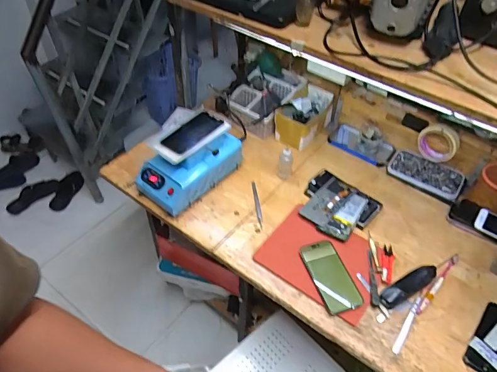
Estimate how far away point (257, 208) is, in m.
0.97
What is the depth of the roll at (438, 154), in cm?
97.6
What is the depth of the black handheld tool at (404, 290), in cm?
79.5
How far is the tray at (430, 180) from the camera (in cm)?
101.0
